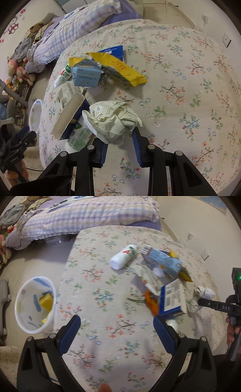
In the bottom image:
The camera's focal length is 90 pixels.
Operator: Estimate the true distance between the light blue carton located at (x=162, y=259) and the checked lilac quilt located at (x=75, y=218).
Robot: Measured point to point, the light blue carton located at (x=162, y=259) and the checked lilac quilt located at (x=75, y=218) are 51.3 centimetres apart.
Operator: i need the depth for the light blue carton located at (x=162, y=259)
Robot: Along the camera's viewing axis, the light blue carton located at (x=162, y=259) is 20.4 centimetres out.
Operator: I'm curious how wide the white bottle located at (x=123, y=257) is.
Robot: From the image, the width of the white bottle located at (x=123, y=257) is estimated at 3.8 centimetres.
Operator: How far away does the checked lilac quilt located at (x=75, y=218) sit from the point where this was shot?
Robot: Looking through the camera, the checked lilac quilt located at (x=75, y=218) is about 37.1 centimetres away.
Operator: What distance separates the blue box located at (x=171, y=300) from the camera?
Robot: The blue box located at (x=171, y=300) appears at a camera distance of 16.5 centimetres.
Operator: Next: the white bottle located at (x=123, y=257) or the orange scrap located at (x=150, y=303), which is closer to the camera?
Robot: Comparing the white bottle located at (x=123, y=257) and the orange scrap located at (x=150, y=303), the smaller distance from the camera belongs to the orange scrap.
